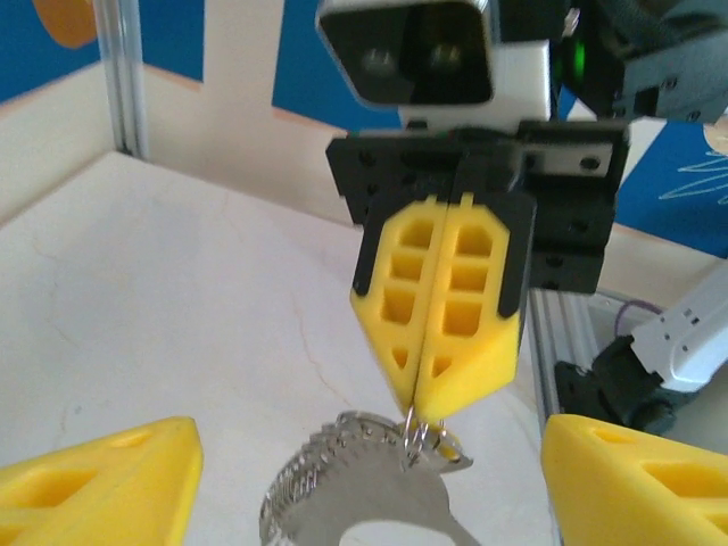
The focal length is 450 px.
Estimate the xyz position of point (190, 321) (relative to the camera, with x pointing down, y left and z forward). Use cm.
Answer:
(5.7, 20.3, 51.9)

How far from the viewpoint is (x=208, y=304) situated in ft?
1.78

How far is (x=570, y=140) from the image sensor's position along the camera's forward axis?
0.478ft

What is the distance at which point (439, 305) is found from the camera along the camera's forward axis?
0.13m

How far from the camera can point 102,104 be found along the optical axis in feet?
2.24

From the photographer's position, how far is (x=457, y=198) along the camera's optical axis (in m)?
0.14

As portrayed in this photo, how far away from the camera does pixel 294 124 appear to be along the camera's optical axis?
0.70 metres

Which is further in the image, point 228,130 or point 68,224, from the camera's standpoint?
point 228,130

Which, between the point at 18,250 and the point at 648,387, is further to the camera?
the point at 18,250

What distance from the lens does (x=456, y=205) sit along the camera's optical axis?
0.14 metres

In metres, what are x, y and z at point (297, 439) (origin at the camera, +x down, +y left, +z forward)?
(0.168, 0.067, 0.448)

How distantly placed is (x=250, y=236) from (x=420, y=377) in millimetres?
564

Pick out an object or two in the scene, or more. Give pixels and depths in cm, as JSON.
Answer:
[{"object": "tiny gold-headed key", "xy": [452, 454], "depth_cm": 13.5}]

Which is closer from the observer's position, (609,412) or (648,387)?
(648,387)

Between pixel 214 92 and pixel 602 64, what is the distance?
0.63 meters

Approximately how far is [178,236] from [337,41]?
0.55 meters

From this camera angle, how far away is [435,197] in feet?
0.47

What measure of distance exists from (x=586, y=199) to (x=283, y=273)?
1.632ft
